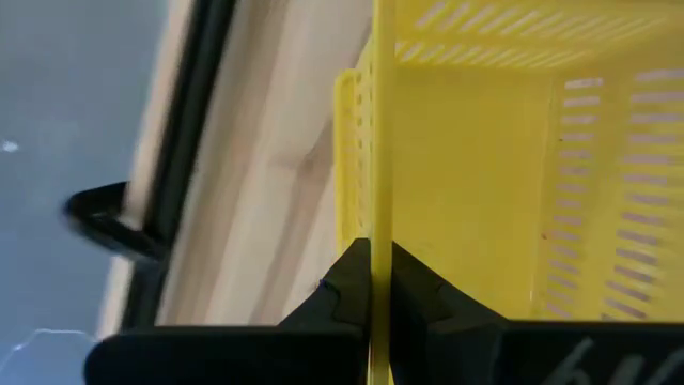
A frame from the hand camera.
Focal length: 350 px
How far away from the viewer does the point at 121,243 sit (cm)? 22.7 centimetres
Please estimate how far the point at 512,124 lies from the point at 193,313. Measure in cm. 26.4 centimetres
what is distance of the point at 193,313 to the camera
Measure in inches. 10.5 inches
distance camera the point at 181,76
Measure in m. 0.230 metres
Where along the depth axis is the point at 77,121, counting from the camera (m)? 0.283 metres
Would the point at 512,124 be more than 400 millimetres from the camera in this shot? no
